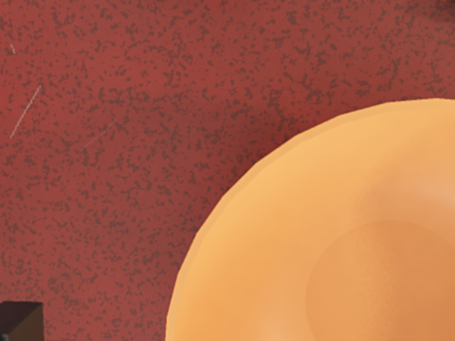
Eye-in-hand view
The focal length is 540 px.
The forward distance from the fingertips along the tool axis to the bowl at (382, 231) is 123 mm.
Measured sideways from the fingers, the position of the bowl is 53 mm to the right.
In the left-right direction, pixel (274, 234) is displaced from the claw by 3 mm to the right.
